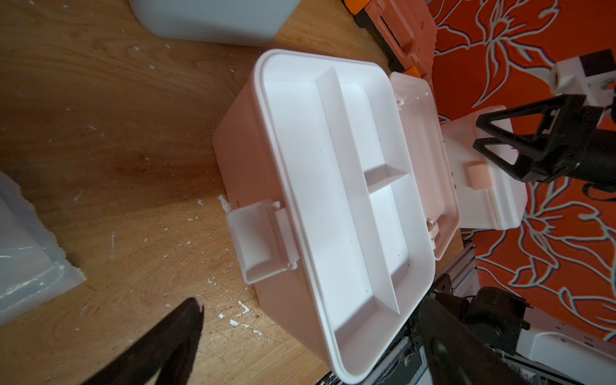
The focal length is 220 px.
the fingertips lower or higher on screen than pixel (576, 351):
higher
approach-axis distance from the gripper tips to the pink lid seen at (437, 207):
236 millimeters
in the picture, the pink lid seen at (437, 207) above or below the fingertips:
above
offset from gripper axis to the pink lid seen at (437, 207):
right: 205 millimeters / down: 100 millimeters
